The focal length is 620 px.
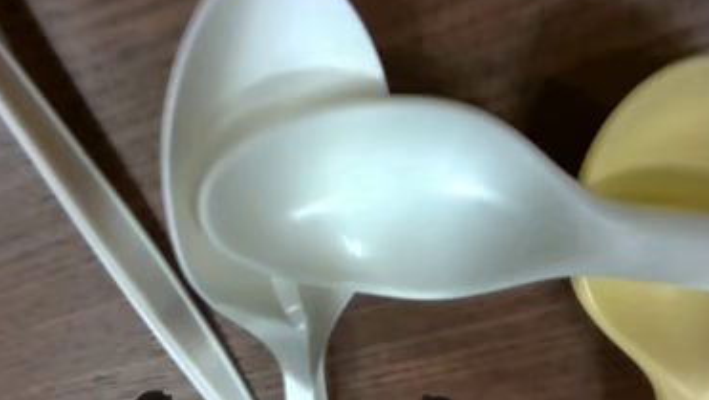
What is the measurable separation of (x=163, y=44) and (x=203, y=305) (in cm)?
5.0

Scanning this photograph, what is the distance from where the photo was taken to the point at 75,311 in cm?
12.0

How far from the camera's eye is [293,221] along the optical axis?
0.090 m

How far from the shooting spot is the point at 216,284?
0.336ft

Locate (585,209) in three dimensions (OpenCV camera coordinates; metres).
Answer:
(0.032, 0.001, 0.091)

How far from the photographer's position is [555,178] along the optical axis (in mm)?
88

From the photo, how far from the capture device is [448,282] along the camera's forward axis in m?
0.095

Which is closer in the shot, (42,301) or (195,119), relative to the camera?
(195,119)

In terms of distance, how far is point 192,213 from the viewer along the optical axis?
9.4 centimetres

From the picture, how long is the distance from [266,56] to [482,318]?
0.065 metres

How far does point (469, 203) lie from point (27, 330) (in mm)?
94

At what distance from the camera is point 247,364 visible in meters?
0.125

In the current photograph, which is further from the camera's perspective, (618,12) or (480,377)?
(480,377)

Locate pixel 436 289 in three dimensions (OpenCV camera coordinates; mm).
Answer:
(12, 14, 96)

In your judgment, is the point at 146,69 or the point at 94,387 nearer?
the point at 146,69

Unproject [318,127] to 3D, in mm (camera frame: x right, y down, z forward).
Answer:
(-5, -10, 84)

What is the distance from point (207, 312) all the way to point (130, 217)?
0.079 ft

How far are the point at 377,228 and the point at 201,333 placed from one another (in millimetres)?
50

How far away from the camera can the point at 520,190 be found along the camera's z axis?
88mm

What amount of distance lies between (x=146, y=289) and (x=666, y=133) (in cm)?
9.1

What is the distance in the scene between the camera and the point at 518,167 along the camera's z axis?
87mm
